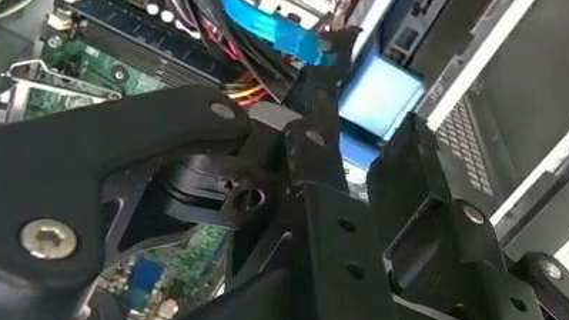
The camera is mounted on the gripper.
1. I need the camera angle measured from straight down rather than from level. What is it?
32°
